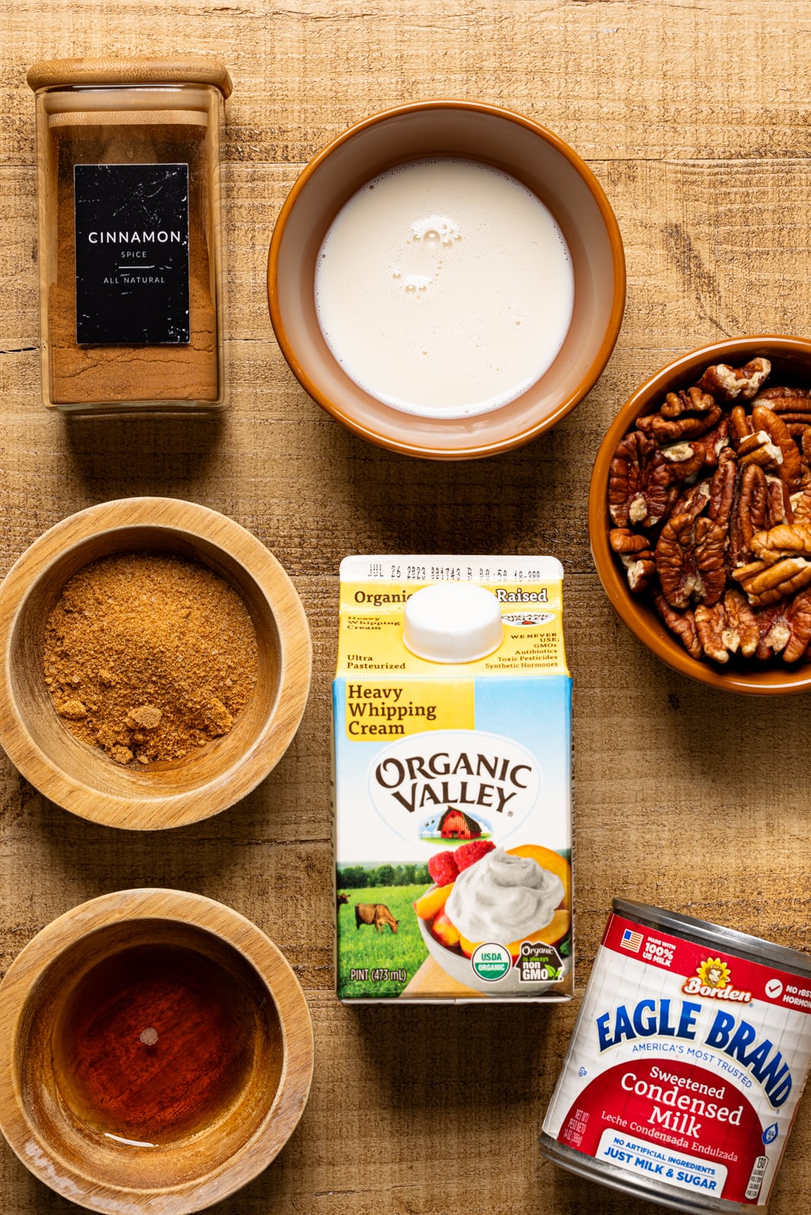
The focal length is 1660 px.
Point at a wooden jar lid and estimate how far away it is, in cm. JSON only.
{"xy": [130, 72], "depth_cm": 51.7}
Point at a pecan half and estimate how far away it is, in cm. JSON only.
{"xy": [748, 514], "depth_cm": 51.3}
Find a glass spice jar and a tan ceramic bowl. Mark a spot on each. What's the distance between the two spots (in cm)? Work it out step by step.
Glass spice jar: pixel (130, 232), depth ≈ 51.7 cm
Tan ceramic bowl: pixel (492, 149), depth ≈ 52.6 cm
Difference in the image plane ≈ 11.6 cm
Depth difference = 52.6 − 51.7 = 0.9 cm
Total distance = √(difference in the image plane² + depth difference²) = √(11.6² + 0.9²) = 11.6 cm
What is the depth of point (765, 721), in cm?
55.6
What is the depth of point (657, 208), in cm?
55.3
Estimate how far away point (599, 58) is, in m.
0.551
